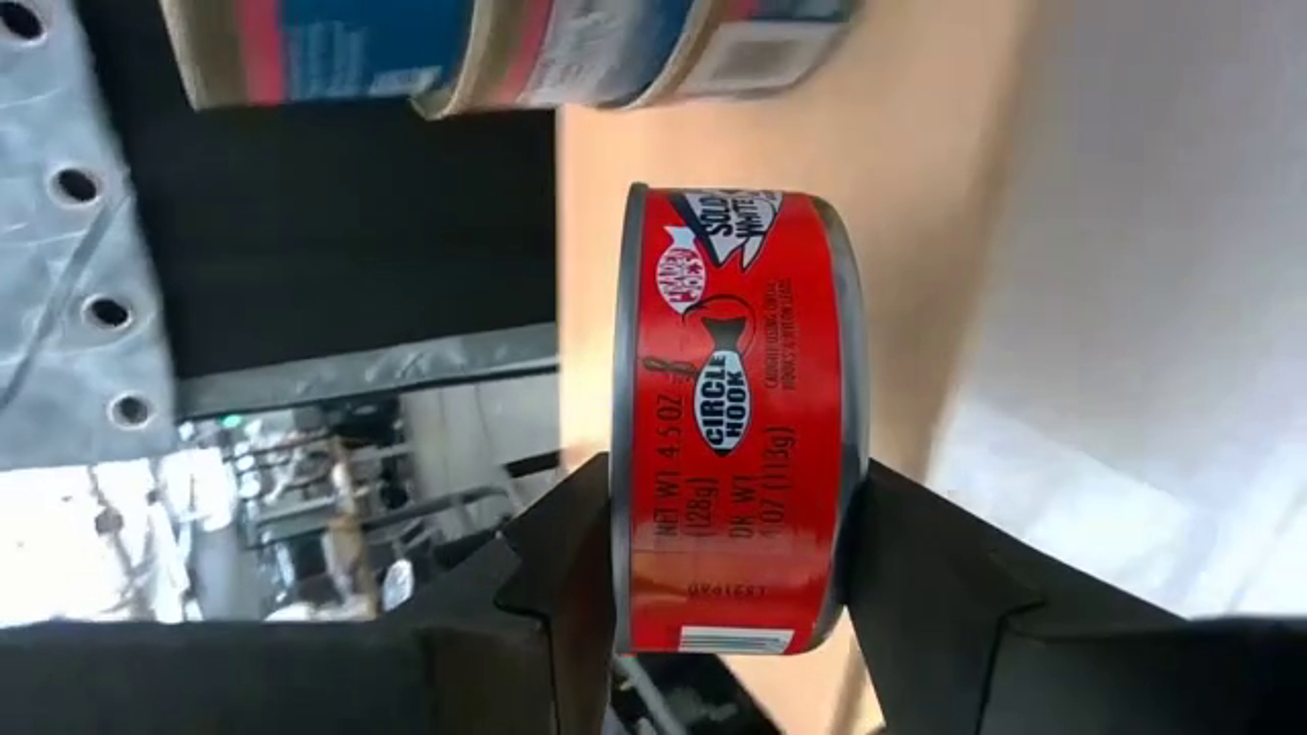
Query: I'm curious how long the red can is. Use inches. A rough figure will do. Just the number.
Result: 3
Query: width check, the red can vs 0.6 inches: is it wider
True or false?
Result: True
Query: For this image, determine the depth of the red can. Use inches. A rough figure will do. Just the number.
Result: 4
